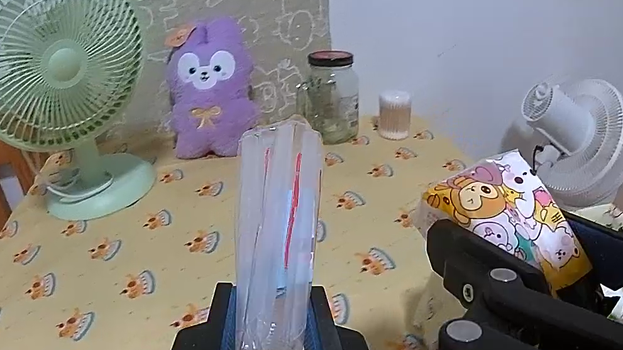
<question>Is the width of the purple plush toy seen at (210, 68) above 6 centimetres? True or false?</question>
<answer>true</answer>
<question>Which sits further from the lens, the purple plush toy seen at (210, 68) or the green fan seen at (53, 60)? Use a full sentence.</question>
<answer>Between the green fan seen at (53, 60) and the purple plush toy seen at (210, 68), the one lying at greater depth is the purple plush toy.</answer>
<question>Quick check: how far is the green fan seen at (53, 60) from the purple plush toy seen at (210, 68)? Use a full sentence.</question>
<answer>A straight line from the green fan seen at (53, 60) to the purple plush toy seen at (210, 68) would be 274 millimetres long.</answer>
